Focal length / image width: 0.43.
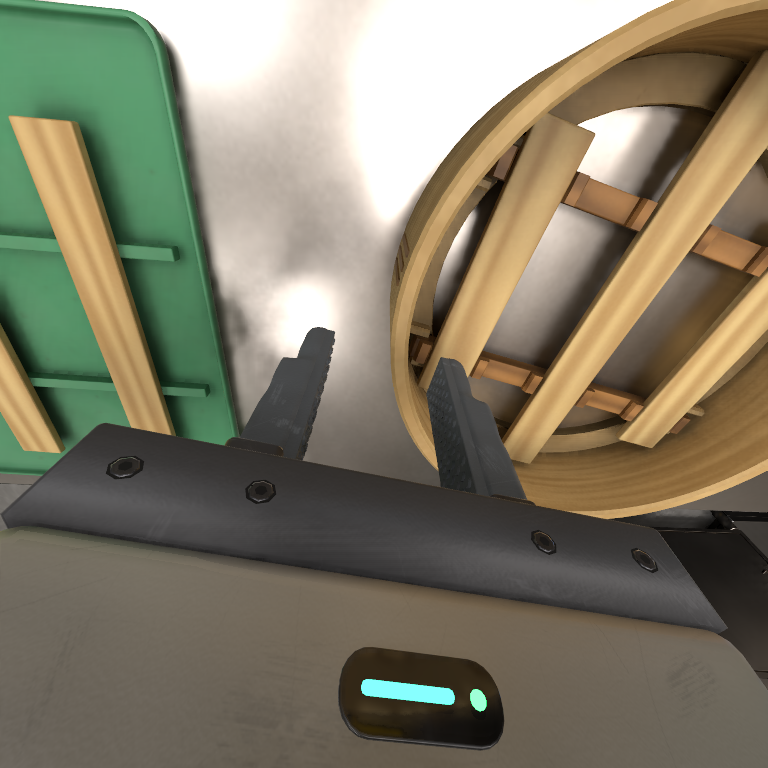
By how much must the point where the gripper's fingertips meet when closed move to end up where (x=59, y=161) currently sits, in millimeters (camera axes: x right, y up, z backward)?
(-165, 105, -28)

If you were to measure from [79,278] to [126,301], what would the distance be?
0.03 m

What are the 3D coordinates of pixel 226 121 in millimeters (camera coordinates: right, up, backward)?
(-83, 138, -185)

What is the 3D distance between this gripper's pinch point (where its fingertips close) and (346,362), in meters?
0.11

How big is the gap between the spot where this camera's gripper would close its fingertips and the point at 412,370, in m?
0.10

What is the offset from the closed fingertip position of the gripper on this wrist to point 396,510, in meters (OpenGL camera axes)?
(0.003, -0.031, 0.091)

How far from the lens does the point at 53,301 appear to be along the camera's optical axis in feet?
0.77

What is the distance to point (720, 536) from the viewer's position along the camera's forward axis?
1420 mm

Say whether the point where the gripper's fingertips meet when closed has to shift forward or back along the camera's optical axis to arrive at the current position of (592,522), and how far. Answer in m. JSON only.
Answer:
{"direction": "back", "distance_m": 0.081}

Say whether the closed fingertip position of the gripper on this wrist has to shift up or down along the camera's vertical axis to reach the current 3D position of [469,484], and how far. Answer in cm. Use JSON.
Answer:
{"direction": "down", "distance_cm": 3.5}

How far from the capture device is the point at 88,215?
0.19m

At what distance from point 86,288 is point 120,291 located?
0.80 inches

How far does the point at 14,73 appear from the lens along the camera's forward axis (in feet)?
0.57

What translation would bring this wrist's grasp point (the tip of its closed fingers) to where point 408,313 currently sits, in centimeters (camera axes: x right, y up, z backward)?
(1.2, 2.5, -1.6)

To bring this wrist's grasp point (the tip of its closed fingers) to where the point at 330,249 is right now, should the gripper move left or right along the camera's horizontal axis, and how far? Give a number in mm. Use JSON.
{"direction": "left", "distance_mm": 33}

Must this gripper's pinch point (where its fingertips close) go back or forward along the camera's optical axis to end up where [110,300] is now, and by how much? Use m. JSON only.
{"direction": "forward", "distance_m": 0.067}

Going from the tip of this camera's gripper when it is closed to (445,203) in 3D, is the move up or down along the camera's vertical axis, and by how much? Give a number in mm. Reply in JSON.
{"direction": "up", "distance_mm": 64}

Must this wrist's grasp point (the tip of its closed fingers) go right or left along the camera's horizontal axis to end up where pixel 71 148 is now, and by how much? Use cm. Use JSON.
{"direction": "left", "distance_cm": 15.6}

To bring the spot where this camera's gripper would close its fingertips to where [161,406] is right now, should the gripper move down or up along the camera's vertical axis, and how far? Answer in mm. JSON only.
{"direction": "down", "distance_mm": 26}

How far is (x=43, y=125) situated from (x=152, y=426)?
18.9cm
